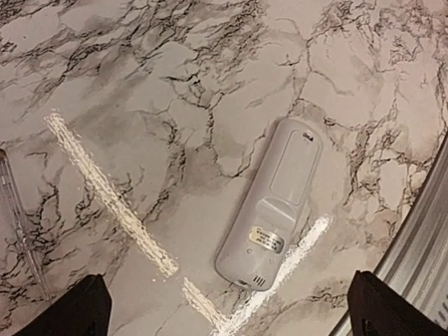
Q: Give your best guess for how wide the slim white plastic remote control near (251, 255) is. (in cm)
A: 4.3 centimeters
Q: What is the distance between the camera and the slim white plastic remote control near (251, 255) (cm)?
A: 22.0 centimeters
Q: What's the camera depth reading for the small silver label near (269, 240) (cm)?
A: 22.7 centimeters
